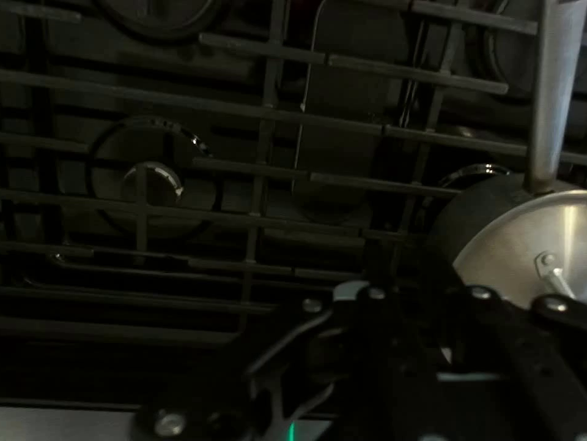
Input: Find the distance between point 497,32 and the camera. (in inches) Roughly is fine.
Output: 15
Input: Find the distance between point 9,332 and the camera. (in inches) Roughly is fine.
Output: 18
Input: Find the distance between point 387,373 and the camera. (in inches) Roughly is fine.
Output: 3
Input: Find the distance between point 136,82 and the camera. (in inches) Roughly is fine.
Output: 16
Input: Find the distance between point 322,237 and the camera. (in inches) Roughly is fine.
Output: 18
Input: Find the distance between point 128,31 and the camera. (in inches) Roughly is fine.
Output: 15
